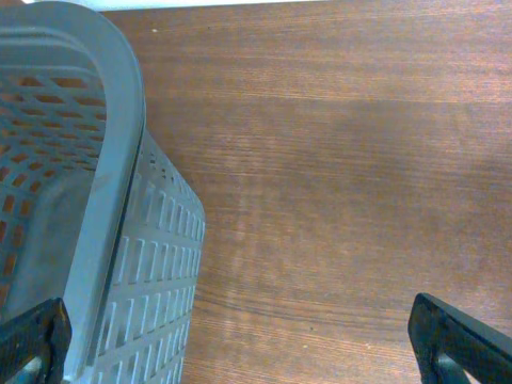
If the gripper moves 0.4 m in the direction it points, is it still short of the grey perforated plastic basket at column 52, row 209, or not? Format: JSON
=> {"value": false}
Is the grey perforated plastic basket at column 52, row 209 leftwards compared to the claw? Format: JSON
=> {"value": true}
